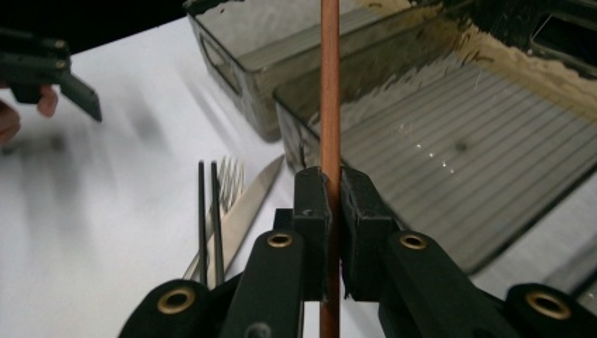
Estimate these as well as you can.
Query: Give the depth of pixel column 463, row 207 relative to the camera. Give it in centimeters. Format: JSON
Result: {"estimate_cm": 22.0}
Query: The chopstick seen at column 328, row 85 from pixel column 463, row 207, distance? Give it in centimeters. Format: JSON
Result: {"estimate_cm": 17.3}
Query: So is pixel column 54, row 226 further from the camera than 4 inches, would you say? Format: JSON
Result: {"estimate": true}
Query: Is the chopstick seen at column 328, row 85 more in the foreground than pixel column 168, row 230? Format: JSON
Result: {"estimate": true}
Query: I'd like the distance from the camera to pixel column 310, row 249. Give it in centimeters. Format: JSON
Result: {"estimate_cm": 7.4}
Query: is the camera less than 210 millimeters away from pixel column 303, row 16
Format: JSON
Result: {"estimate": false}
